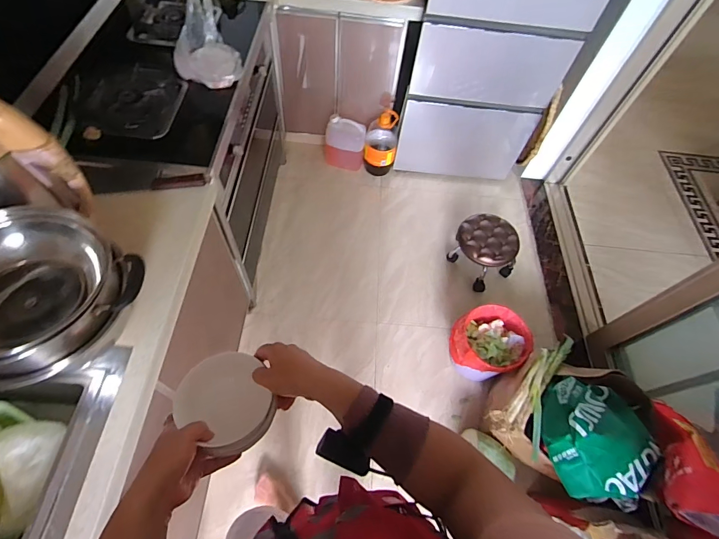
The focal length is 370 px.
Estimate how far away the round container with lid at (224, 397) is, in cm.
51.4
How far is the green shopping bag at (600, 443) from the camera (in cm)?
108.6
